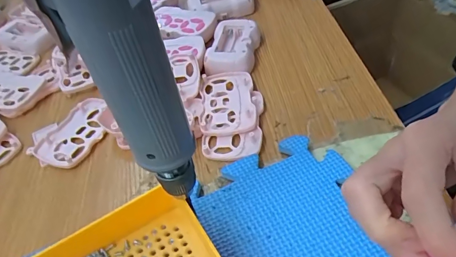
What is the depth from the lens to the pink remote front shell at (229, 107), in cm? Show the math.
Opposite edges: (229, 73), (229, 135)
True span parallel to the image plane ≈ 6.2 cm
Span in the image = 135 − 73 = 62 px
Focal length ≈ 360 px
Depth = focal length × true span / span in the image = 360 × 6.2 / 62 = 36.0 cm
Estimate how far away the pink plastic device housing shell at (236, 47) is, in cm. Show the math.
Opposite edges: (207, 48), (257, 48)
True span parallel to the image plane ≈ 5.8 cm
Span in the image = 257 − 207 = 50 px
Depth = focal length × true span / span in the image = 360 × 5.8 / 50 = 41.8 cm
